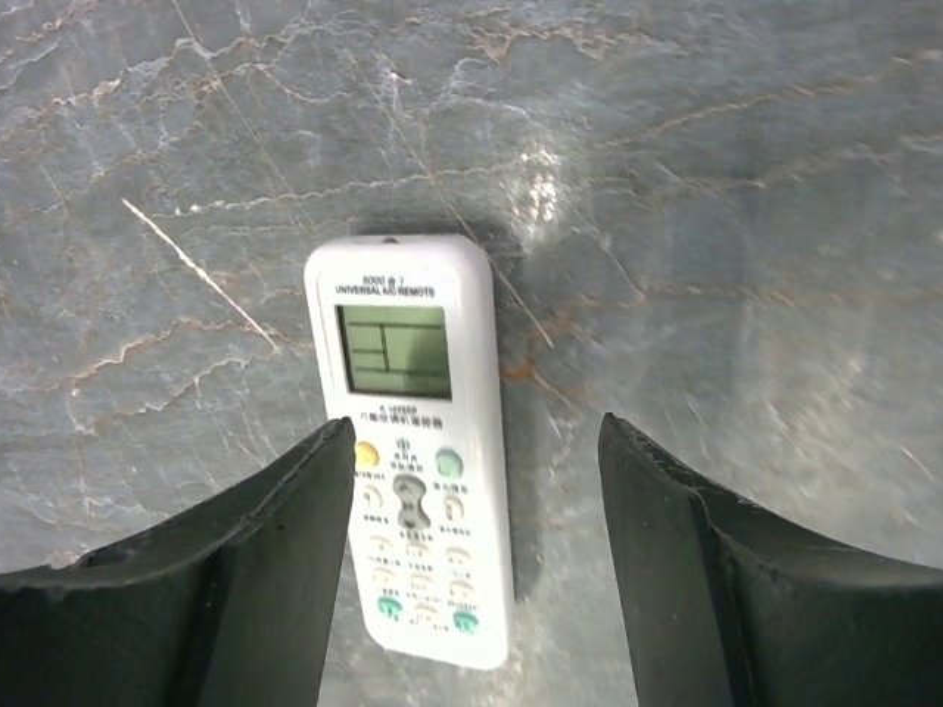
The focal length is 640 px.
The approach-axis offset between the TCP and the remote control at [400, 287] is 32 mm.
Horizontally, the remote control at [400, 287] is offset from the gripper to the left.
